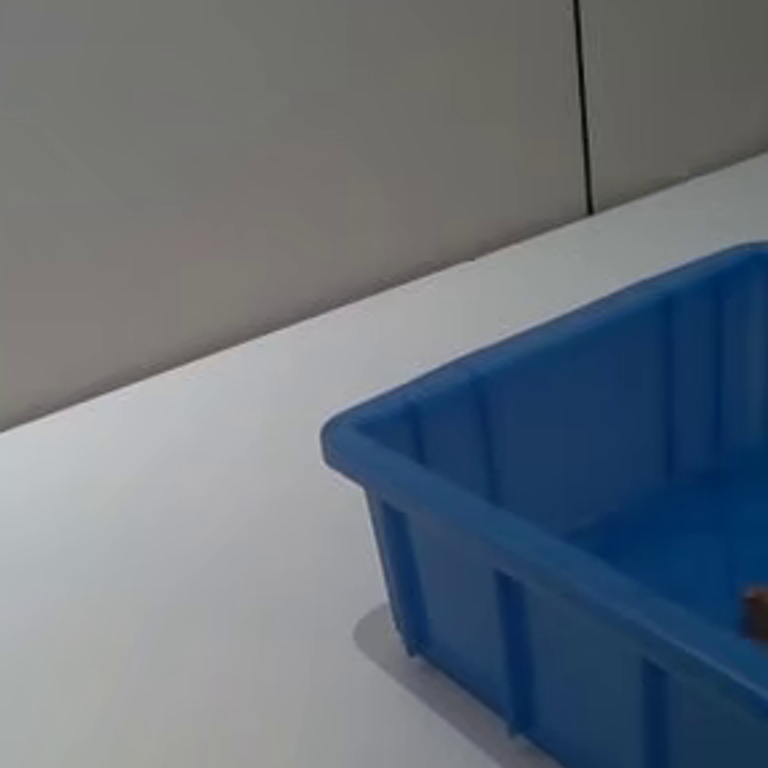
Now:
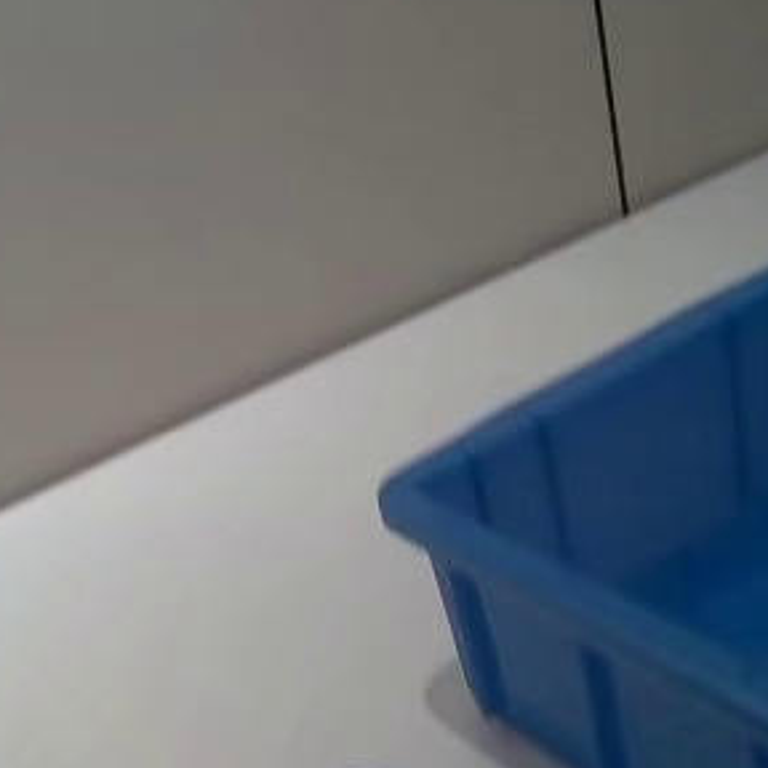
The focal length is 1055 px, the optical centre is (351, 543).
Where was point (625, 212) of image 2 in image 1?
[589, 212]
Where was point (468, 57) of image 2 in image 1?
[448, 45]
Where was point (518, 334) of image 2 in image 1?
[476, 315]
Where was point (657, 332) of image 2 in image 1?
[597, 305]
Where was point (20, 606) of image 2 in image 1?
out of view
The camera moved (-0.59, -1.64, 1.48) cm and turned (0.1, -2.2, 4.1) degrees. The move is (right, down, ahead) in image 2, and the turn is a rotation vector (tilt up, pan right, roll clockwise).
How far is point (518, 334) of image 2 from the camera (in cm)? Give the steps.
In image 1: (476, 315)
Lens distortion: small
Without the rotation = (476, 315) rotated by (-0.1, 2.2, -4.1) degrees = (501, 306)
Shift in y = 306 - 334 = -28 px
Pixels from centre = 306 - 543 = -237 px
Depth = (focal length · move down - pixels from centre · move ahead) / shift = (1055 · (-1.64) - (-237) · 1.48) / (-28) = (-1730.2 - (-350.76)) / (-28) = -1379.44 / (-28) = 49.3 cm
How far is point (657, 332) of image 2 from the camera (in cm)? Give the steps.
In image 1: (597, 305)
Lens distortion: small
Without the rotation = (597, 305) rotated by (-0.1, 2.2, -4.1) degrees = (622, 286)
Shift in y = 286 - 332 = -46 px
Pixels from centre = 286 - 543 = -257 px
Depth = (focal length · move down - pixels from centre · move ahead) / shift = (1055 · (-1.64) - (-257) · 1.48) / (-46) = (-1730.2 - (-380.36)) / (-46) = -1349.84 / (-46) = 29.3 cm
